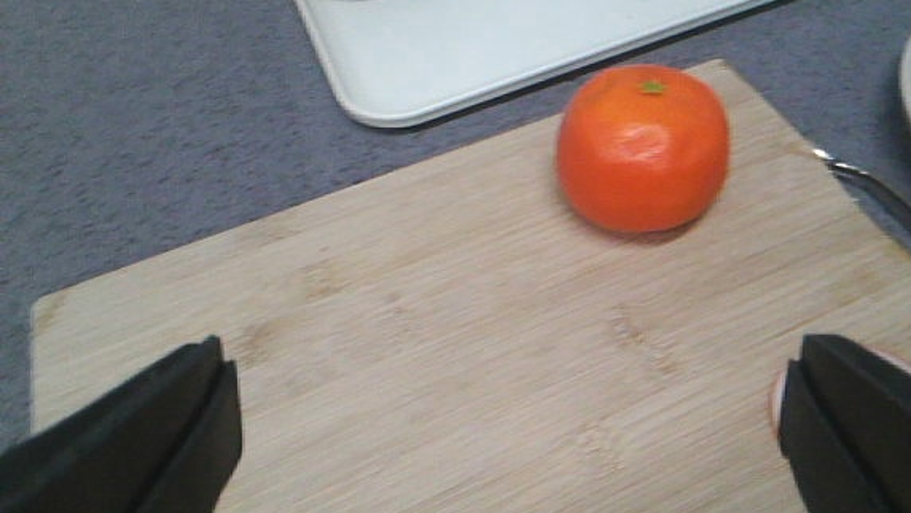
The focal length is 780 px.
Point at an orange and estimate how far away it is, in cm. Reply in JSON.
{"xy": [642, 150], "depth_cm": 29.0}
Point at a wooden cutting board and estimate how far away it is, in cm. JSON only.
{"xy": [507, 400], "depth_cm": 27.7}
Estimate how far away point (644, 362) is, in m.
0.28
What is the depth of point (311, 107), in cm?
41.2
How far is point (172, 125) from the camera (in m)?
0.41
